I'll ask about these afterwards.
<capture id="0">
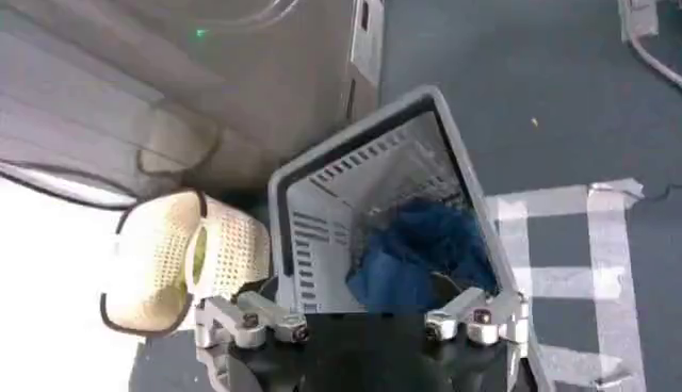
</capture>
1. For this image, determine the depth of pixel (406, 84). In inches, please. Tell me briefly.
Somewhere near 20.7 inches.
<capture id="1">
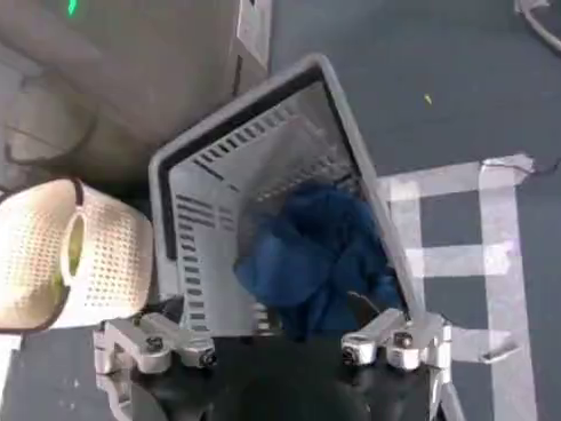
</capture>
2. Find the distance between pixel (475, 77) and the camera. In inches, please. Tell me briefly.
Around 16.5 inches.
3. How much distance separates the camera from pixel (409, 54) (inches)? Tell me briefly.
About 18.3 inches.
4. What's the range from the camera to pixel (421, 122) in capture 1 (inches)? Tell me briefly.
17.2 inches, roughly.
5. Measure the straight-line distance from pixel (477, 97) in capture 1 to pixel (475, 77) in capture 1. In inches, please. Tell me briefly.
Somewhere around 1.0 inches.
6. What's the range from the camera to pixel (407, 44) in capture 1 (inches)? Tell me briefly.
18.4 inches.
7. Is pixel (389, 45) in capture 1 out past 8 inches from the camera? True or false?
True
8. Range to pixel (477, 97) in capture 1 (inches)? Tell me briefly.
About 16.3 inches from the camera.
